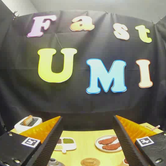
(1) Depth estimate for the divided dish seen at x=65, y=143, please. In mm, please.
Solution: 514 millimeters.
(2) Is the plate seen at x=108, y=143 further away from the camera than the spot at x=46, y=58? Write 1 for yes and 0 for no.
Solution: 0
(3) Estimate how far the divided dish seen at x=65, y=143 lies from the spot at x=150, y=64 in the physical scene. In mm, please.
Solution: About 1007 millimeters.
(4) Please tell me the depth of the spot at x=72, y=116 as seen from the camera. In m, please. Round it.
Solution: 0.75 meters.
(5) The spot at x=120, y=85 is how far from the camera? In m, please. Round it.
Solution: Roughly 0.76 meters.
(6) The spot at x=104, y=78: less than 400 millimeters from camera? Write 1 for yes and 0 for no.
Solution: 0
